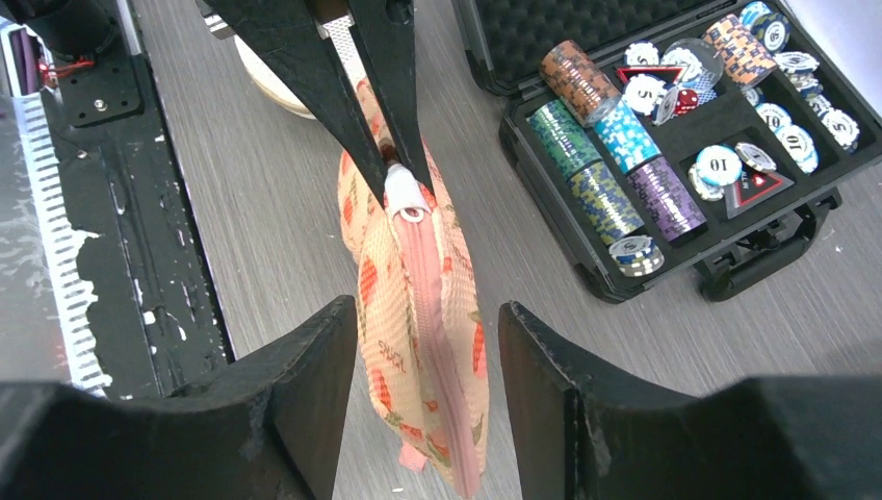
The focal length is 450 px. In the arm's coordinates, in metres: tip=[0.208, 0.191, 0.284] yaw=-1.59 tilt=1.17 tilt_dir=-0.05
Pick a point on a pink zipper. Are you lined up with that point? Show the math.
Pink zipper: pixel (412, 218)
Going straight down, the gripper lands at: (426, 310)
Error right in the picture ~ -0.006 m
Error up in the picture ~ 0.029 m
Picture right, in the arm's axes = (cos(yaw), sin(yaw)) = (cos(-1.59), sin(-1.59)) = (-0.019, -1.000)
Picture up, in the arm's axes = (-sin(yaw), cos(yaw)) = (1.000, -0.019)
Move = error right * picture right + error up * picture up = -0.006 * (-0.019, -1.000) + 0.029 * (1.000, -0.019) = (0.029, 0.005) m
New position = tip + move = (0.208, 0.191) + (0.029, 0.005) = (0.237, 0.196) m
Distance to move = sqrt(0.029**2 + 0.005**2) = 0.029 m
Lined up (within 0.02 m)? 0.029 >= 0.02, so no
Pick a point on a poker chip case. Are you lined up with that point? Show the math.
Poker chip case: pixel (743, 247)
Going straight down, the gripper lands at: (426, 310)
Error right in the picture ~ 0.310 m
Error up in the picture ~ 0.101 m
Picture right, in the arm's axes = (cos(yaw), sin(yaw)) = (cos(-1.59), sin(-1.59)) = (-0.019, -1.000)
Picture up, in the arm's axes = (-sin(yaw), cos(yaw)) = (1.000, -0.019)
Move = error right * picture right + error up * picture up = 0.310 * (-0.019, -1.000) + 0.101 * (1.000, -0.019) = (0.095, -0.312) m
New position = tip + move = (0.208, 0.191) + (0.095, -0.312) = (0.303, -0.121) m
Distance to move = sqrt(0.095**2 + (-0.312)**2) = 0.326 m
Lined up (within 0.02 m)? 0.326 >= 0.02, so no
